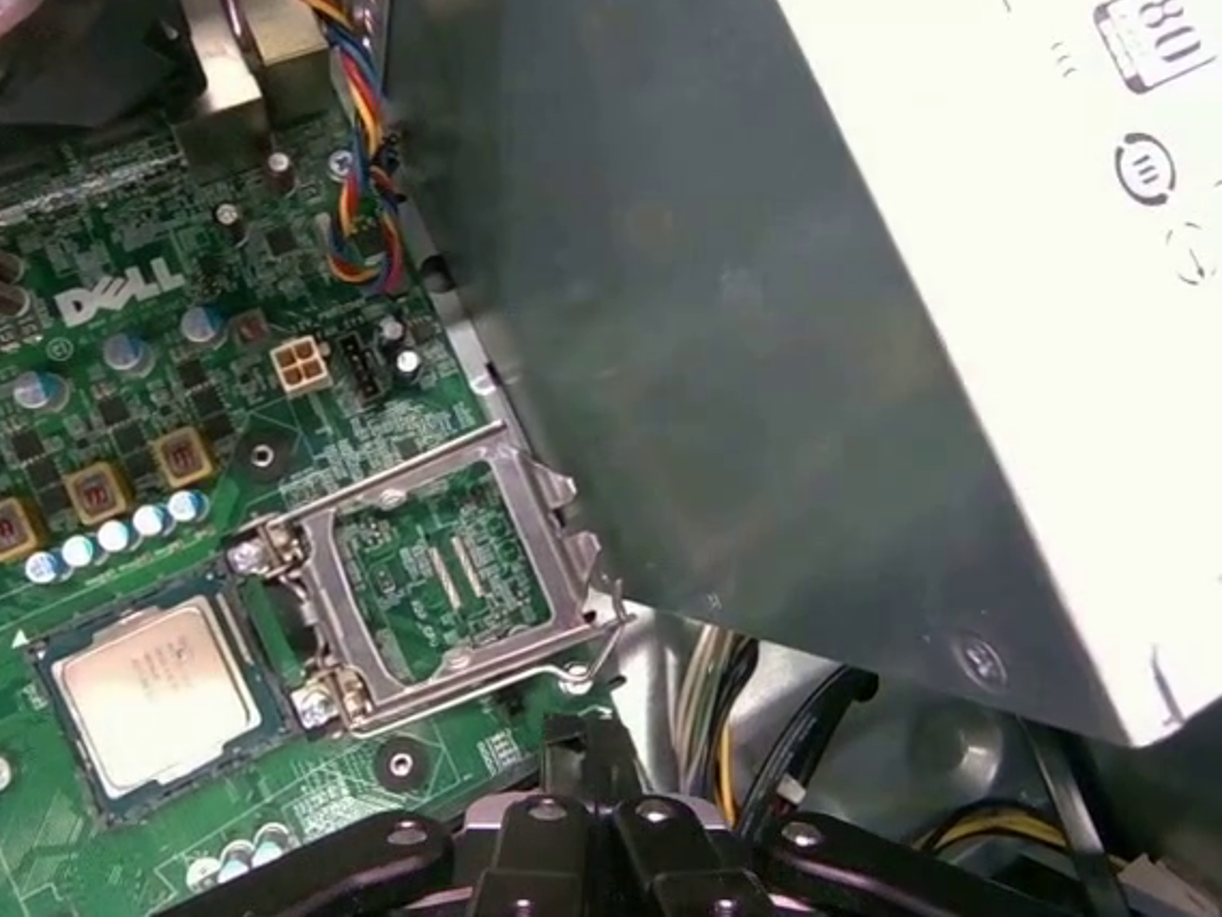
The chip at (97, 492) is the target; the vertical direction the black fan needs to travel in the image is down.
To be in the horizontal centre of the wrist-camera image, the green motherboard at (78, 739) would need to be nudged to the right.
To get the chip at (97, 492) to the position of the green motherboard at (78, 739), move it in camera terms 0.3 cm left, 5.0 cm down and 0.3 cm back.
